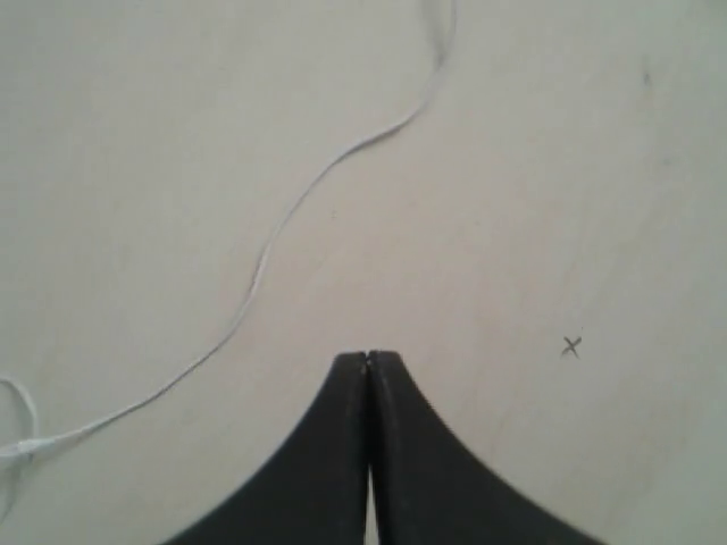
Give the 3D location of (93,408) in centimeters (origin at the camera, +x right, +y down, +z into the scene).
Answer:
(-11.5, 6.9, 24.1)

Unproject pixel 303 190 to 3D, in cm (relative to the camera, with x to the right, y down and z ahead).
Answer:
(-2.4, -2.4, 23.2)

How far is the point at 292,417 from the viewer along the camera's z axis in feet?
0.778

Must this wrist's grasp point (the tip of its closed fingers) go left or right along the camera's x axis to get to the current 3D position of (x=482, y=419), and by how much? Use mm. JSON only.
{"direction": "right", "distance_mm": 48}

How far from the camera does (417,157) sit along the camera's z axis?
229 mm

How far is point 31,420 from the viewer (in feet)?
0.797

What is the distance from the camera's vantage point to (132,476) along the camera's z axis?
0.242 meters

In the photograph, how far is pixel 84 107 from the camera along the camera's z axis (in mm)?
234

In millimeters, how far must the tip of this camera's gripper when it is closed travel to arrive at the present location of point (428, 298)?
116

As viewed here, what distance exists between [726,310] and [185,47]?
0.243 m

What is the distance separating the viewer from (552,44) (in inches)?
8.81

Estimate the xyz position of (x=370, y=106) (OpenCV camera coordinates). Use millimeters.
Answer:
(4, -58, 229)

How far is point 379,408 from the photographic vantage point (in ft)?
0.303

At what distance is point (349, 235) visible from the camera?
0.763ft

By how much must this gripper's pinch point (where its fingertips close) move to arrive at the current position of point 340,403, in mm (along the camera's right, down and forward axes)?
(-5, -6, -26)

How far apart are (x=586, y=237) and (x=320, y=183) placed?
111 millimetres

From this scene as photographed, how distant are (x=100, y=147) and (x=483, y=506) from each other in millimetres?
221

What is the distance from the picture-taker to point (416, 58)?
22.7 centimetres

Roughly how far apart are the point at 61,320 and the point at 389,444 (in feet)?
0.677

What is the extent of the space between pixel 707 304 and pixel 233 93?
210 mm

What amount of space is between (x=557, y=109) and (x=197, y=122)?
0.481 feet

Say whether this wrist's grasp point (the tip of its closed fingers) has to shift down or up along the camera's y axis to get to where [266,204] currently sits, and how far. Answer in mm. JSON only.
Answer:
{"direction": "up", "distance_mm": 50}
